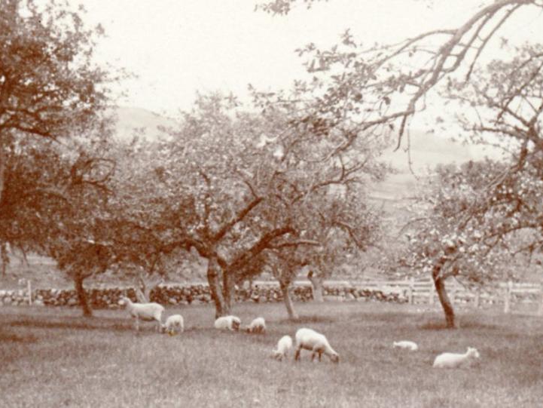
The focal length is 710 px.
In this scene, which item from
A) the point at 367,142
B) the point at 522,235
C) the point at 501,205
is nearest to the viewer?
the point at 367,142

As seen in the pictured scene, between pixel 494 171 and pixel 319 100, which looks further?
pixel 494 171

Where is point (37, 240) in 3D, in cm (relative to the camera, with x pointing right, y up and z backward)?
(-852, -132, -2631)

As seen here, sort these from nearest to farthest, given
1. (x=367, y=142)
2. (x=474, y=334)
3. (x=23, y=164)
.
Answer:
(x=367, y=142)
(x=23, y=164)
(x=474, y=334)

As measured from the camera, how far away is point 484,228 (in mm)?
16776

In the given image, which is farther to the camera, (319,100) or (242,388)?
(242,388)

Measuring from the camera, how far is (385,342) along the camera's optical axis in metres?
25.3

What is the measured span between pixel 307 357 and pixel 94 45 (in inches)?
445

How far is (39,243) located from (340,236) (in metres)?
12.7

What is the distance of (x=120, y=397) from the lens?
1269cm

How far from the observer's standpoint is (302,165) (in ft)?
90.1

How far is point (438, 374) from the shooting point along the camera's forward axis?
17.3 m

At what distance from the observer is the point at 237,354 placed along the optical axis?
19.4m

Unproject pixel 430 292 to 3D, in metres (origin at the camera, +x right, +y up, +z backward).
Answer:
(12.48, -6.92, -55.51)

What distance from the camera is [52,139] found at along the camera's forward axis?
23.5m

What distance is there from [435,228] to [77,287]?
94.3 feet

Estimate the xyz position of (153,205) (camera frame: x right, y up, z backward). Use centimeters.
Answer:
(-478, -6, -2905)

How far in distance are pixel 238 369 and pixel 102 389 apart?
3.92 metres

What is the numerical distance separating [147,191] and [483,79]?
46.0ft

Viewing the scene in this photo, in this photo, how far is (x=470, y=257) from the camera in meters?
19.7

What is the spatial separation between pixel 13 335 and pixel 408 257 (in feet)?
62.3

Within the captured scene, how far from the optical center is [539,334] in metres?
29.0

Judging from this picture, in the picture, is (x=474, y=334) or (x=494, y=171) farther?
(x=474, y=334)
